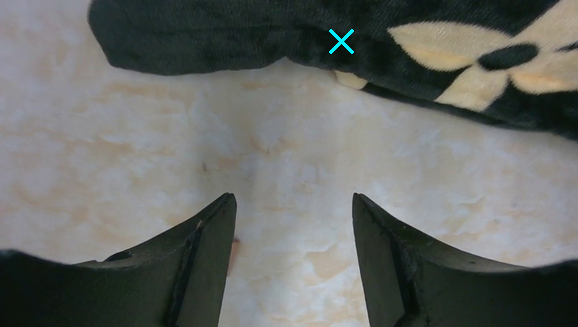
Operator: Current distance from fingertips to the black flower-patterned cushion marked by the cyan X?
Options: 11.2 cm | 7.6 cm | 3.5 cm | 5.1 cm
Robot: 11.2 cm
